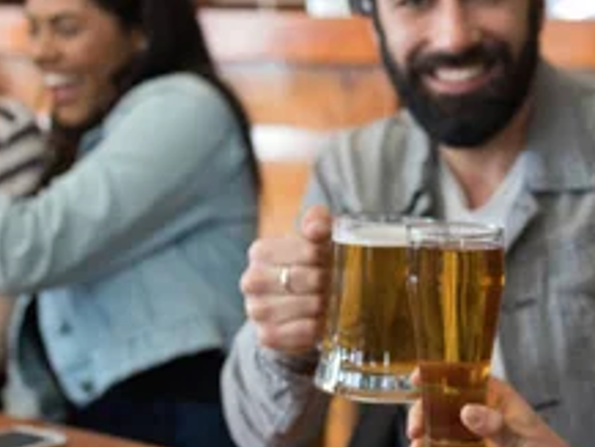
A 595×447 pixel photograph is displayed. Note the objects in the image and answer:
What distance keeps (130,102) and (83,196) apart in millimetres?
200

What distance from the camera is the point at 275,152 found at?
318cm

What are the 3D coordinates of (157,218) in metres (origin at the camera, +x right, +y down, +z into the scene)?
(-0.18, -0.01, 1.89)

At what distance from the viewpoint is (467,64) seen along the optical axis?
5.38 ft

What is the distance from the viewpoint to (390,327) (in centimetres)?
109

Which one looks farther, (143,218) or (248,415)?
(143,218)

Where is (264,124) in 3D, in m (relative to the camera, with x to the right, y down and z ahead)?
(-0.07, -0.22, 3.20)

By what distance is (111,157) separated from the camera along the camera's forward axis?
6.10 ft

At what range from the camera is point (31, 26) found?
2.15 m

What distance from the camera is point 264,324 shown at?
4.33ft

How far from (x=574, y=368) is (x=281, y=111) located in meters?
1.67

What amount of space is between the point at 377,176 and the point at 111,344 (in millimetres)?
434

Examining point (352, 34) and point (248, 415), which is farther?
point (352, 34)

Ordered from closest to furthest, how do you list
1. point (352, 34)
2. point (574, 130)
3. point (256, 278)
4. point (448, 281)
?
point (448, 281)
point (256, 278)
point (574, 130)
point (352, 34)

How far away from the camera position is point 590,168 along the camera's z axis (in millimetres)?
1633

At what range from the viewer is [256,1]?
688 cm

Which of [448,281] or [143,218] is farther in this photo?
[143,218]

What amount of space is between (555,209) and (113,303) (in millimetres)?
632

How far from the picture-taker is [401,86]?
1712 millimetres

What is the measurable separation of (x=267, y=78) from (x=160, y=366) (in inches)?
54.2

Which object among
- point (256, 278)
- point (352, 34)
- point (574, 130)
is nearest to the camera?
point (256, 278)

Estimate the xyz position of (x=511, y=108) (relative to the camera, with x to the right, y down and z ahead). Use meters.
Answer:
(0.25, -0.14, 1.66)

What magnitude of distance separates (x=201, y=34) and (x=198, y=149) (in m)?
0.29
